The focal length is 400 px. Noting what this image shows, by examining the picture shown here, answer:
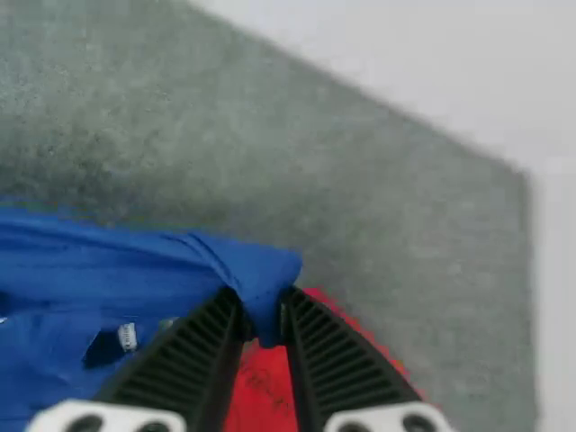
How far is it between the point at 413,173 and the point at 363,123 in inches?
3.14

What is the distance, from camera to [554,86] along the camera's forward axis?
42.1 centimetres

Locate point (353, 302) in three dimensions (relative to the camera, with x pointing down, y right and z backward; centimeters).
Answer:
(8.2, 5.3, -38.6)

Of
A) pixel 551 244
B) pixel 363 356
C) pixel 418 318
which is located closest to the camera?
pixel 363 356

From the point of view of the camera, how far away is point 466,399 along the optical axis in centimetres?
41.6

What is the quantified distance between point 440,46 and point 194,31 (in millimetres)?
241

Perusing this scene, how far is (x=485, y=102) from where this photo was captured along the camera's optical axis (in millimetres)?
466

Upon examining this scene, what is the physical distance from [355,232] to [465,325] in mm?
162

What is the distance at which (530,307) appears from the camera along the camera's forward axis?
1.584 feet

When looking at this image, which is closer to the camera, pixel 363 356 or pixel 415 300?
pixel 363 356

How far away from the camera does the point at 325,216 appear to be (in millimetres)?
394

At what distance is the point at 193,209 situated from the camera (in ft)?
1.119

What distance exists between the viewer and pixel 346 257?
1.292 feet

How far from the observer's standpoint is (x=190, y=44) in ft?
1.229

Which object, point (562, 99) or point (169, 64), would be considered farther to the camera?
point (562, 99)

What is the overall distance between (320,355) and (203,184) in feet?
0.905

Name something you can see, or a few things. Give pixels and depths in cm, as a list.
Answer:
- red shirt [256, 388]: 31.7 cm

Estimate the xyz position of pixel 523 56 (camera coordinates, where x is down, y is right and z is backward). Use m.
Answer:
(-0.158, 0.223, -0.400)
